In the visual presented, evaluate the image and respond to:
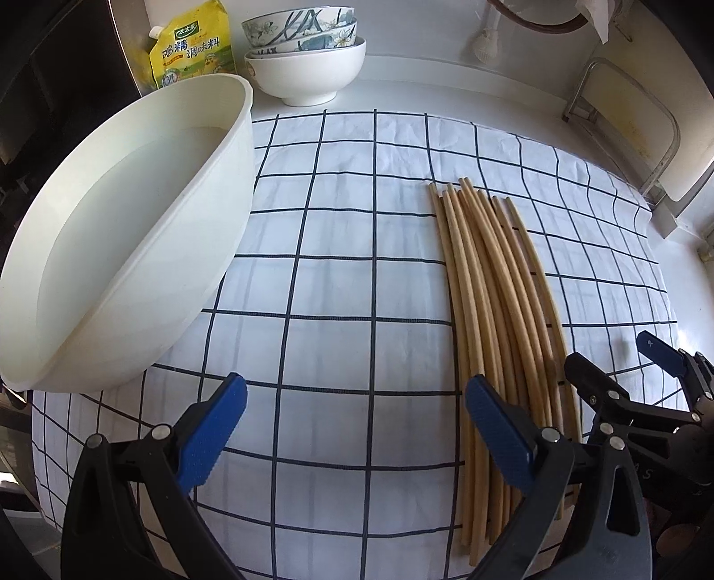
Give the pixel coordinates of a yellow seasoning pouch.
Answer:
(192, 49)

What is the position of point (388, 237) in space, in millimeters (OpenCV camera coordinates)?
(20, -39, 171)

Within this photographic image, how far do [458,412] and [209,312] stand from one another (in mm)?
152

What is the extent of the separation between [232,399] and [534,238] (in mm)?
223

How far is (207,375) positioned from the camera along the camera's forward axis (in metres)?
0.133

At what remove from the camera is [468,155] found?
206 mm

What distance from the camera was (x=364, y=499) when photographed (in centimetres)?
10.8

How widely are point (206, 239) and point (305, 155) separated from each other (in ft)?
0.441

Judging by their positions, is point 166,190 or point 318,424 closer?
point 318,424

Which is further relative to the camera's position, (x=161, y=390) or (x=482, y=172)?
(x=482, y=172)

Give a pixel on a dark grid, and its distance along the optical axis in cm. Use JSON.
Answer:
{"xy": [357, 277], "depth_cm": 15.8}

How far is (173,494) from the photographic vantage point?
41mm

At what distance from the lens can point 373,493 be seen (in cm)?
11.0

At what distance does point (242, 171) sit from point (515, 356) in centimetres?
18.2

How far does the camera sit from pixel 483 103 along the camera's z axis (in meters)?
0.282

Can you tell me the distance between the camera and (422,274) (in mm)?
159

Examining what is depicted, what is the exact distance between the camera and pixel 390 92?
0.277m

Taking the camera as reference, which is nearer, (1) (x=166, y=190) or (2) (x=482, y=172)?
(1) (x=166, y=190)

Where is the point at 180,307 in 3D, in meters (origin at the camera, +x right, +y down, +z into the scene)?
(-0.086, 0.004, 0.114)

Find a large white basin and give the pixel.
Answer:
[121,250]
